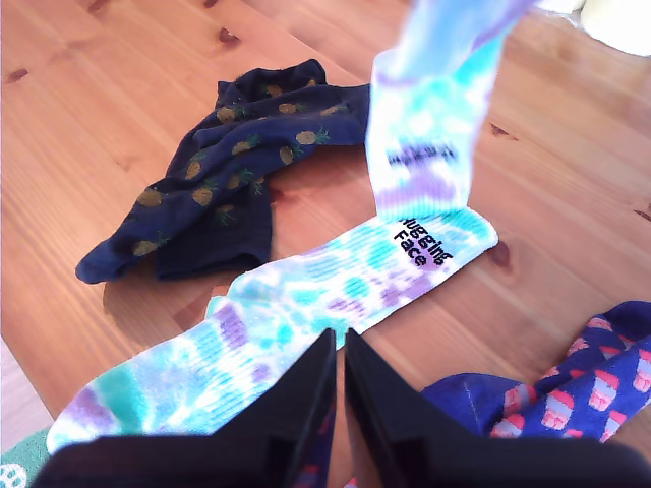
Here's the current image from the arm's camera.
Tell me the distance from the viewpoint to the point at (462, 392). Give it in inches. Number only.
10.3

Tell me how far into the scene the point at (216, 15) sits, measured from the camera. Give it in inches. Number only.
20.1

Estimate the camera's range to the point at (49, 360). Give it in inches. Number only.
11.5

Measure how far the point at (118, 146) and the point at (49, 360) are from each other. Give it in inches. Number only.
7.4

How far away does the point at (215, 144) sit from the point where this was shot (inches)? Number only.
13.9

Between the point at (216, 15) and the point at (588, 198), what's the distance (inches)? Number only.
16.6

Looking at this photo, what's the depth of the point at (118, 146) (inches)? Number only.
15.5

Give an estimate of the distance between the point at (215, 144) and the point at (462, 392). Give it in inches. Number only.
9.7

